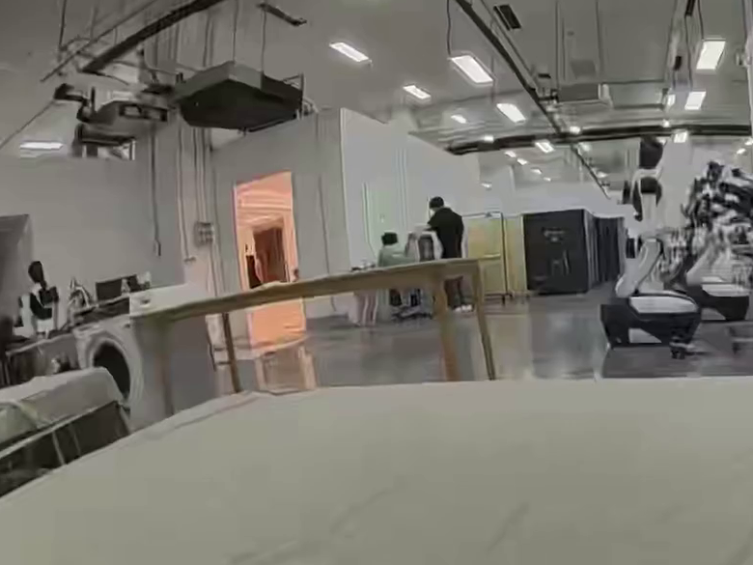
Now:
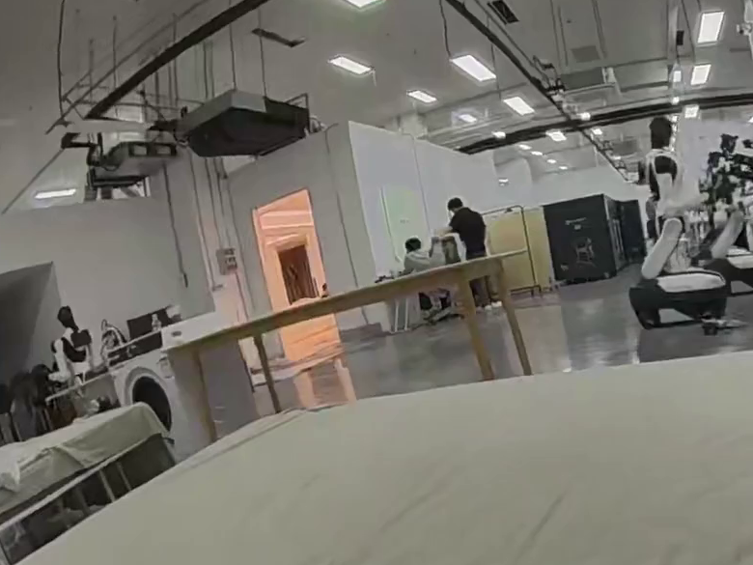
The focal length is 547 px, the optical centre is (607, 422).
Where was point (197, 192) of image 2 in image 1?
[181, 161]
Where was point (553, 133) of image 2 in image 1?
[542, 144]
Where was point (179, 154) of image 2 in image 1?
[169, 120]
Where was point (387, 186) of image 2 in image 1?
[371, 178]
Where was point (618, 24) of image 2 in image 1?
[619, 42]
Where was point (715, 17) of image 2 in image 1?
[716, 46]
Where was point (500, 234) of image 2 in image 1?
[477, 238]
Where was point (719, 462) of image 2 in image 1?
[689, 483]
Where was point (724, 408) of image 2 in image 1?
[695, 430]
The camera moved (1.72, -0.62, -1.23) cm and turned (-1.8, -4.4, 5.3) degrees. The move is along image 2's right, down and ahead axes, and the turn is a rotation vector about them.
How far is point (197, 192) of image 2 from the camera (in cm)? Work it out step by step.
Same point in image 1: (181, 161)
Lens distortion: too large to triangulate
Depth by eye ≈ 589.2 cm
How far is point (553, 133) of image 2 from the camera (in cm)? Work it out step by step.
Same point in image 1: (542, 144)
Lens distortion: too large to triangulate
Depth by eye ≈ 755.9 cm
